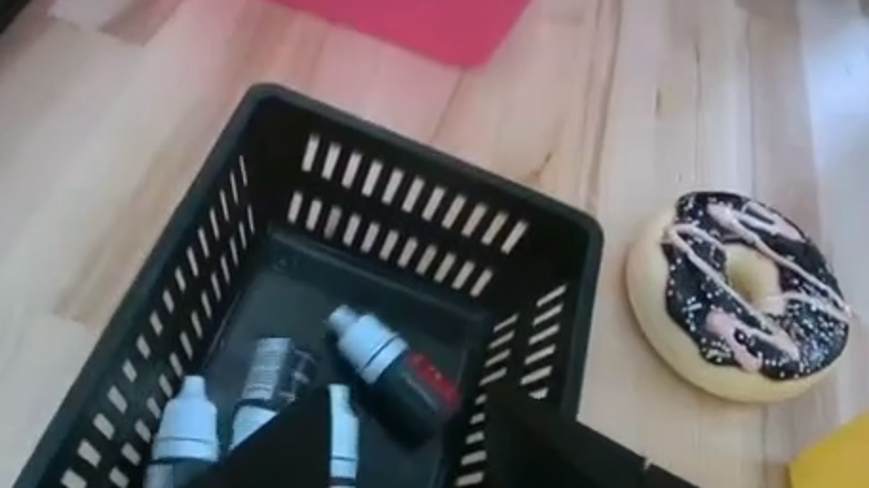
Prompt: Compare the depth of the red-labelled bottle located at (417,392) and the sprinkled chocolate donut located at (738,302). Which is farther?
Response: The sprinkled chocolate donut

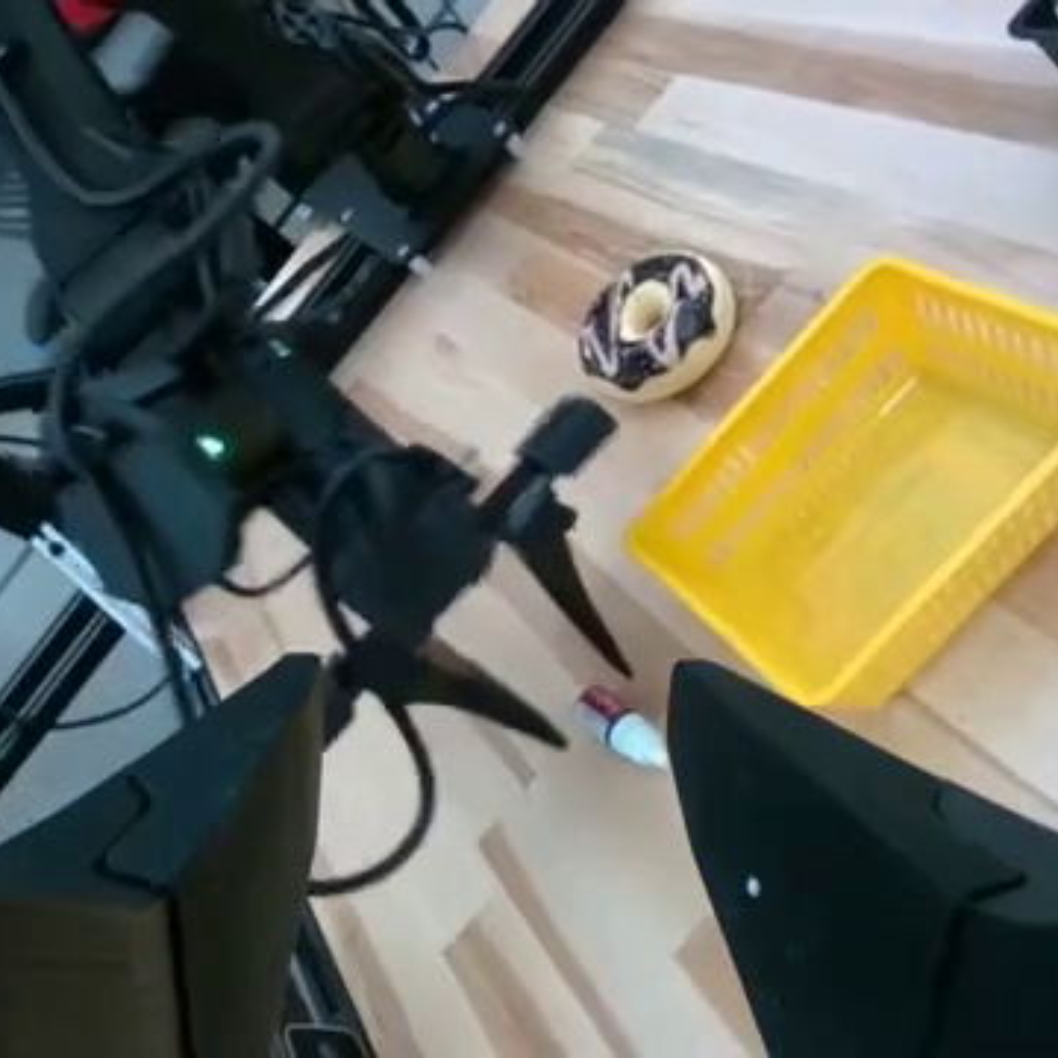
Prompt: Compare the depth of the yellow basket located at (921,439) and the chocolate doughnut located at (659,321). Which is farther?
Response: The chocolate doughnut

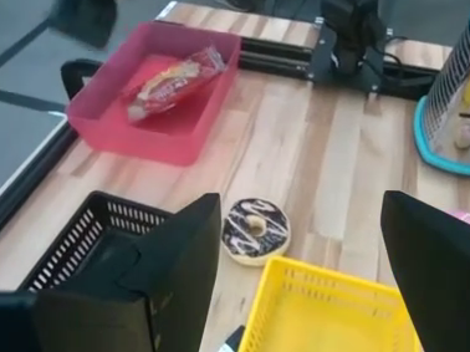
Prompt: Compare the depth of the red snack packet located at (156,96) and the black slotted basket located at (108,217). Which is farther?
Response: The red snack packet

